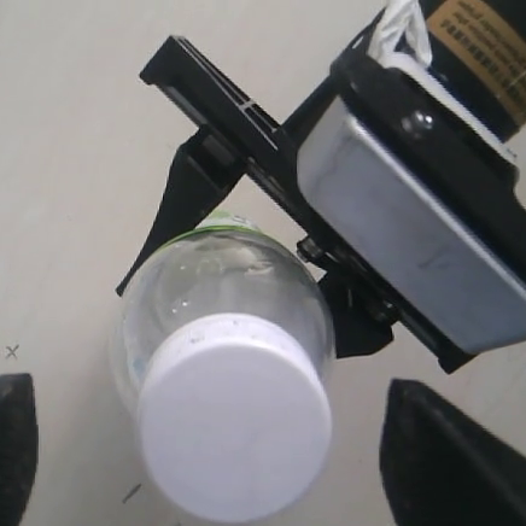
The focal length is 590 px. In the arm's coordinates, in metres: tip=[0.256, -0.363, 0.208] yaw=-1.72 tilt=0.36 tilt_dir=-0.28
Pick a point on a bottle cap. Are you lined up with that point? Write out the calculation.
Bottle cap: pixel (235, 416)
Spot straight below the gripper: (218, 421)
Offset right in the picture ≈ 0.002 m
Offset up in the picture ≈ 0.004 m
Picture right, in the arm's axes = (cos(yaw), sin(yaw)) = (cos(-1.72), sin(-1.72)) = (-0.149, -0.989)
Picture up, in the arm's axes = (-sin(yaw), cos(yaw)) = (0.989, -0.149)
Move = offset right * picture right + offset up * picture up = 0.002 * (-0.149, -0.989) + 0.004 * (0.989, -0.149) = (0.004, -0.003) m
Goal = tip + move = (0.256, -0.363) + (0.004, -0.003) = (0.260, -0.366) m
Distance to move = sqrt(0.004^2 + (-0.003)^2) = 0.005 m
Lined up (within 0.02 m)? 0.005 < 0.02, so yes
